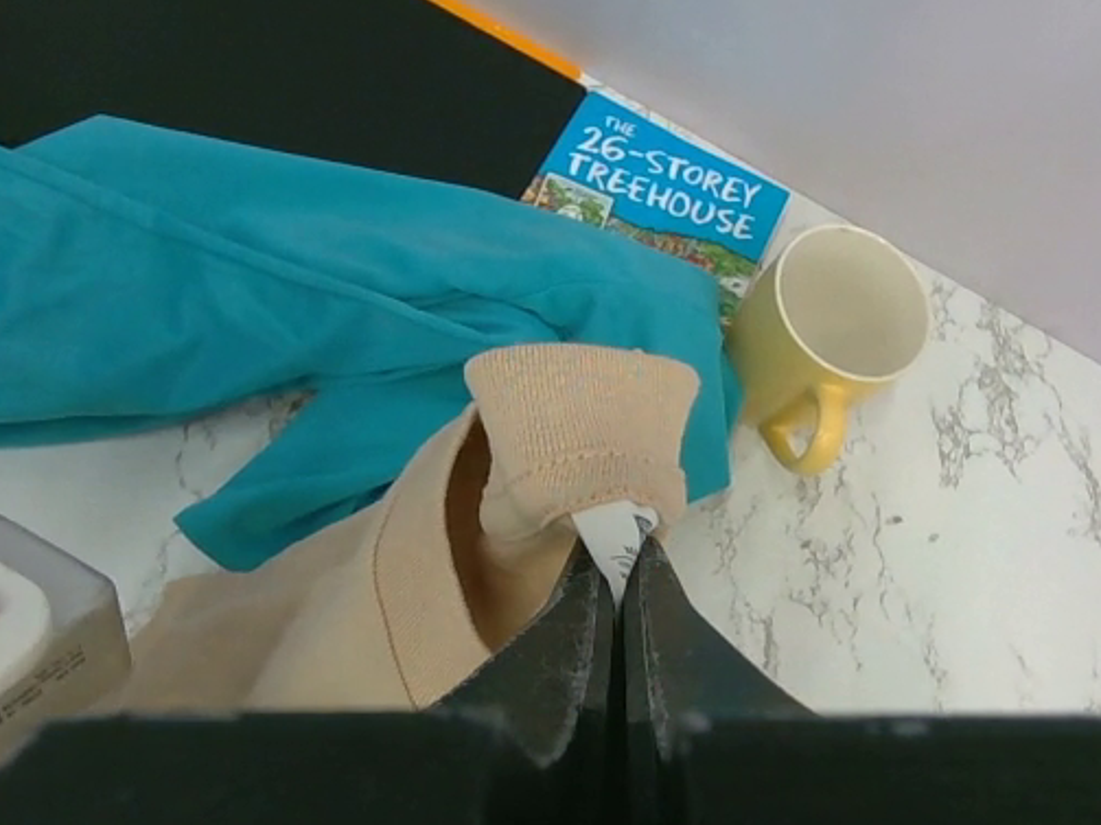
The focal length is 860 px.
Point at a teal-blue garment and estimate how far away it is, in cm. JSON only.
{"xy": [143, 279], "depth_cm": 35.0}
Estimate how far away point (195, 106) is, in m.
0.426
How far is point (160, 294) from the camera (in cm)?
35.0
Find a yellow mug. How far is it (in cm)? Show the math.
Position in the image: (828, 324)
Edge pixels: (751, 425), (892, 246)
Apparent span = √((892 - 751)² + (425 - 246)²) = 228 px
Physical span ≈ 11.1 cm
Distance = focal length × physical span / apparent span = 860 × 11.1 / 228 = 41.9 cm
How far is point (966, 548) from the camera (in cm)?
48.6
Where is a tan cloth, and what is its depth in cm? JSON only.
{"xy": [381, 609], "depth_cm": 17.1}
